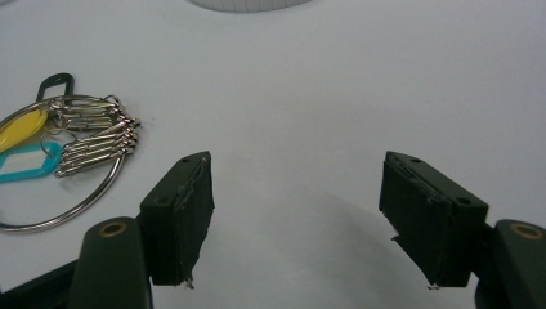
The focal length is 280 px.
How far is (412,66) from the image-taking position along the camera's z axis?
6.73 inches

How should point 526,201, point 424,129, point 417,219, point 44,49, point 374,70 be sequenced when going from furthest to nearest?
1. point 44,49
2. point 374,70
3. point 424,129
4. point 526,201
5. point 417,219

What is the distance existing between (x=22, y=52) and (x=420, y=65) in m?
0.297

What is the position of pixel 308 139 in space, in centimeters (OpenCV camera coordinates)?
(1.9, -0.8, 15.0)

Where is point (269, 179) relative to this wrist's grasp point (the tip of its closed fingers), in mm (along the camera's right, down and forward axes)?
(-10, 6, 27)

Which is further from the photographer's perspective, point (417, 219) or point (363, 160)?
point (363, 160)

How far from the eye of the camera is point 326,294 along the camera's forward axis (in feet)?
0.361

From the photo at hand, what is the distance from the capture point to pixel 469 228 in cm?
6.4

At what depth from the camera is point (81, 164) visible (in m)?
0.147

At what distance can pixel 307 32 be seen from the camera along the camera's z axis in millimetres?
198

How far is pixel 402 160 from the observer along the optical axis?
0.087 m

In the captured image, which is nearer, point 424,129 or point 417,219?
point 417,219

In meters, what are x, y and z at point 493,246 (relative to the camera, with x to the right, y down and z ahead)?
(0.049, 0.020, 0.061)

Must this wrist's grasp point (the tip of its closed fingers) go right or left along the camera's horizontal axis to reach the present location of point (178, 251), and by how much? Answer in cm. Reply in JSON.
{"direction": "left", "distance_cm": 3.1}

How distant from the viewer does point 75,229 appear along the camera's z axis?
135mm

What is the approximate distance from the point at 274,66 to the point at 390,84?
0.238 feet

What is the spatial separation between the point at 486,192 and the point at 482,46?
0.103 meters

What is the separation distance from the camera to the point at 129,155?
15.6 cm

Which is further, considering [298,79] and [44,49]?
[44,49]

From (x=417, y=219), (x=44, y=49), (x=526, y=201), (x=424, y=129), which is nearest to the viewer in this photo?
(x=417, y=219)

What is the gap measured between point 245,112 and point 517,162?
0.455ft

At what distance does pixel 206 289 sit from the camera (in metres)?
0.115

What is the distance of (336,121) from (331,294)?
0.086m

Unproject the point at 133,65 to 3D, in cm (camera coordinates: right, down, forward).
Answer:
(-10.0, -6.4, 19.9)

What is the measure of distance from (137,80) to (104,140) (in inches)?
2.23

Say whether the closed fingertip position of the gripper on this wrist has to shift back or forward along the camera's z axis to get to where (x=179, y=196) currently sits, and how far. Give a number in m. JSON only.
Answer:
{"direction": "back", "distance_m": 0.045}

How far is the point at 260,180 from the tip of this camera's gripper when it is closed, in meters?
0.032
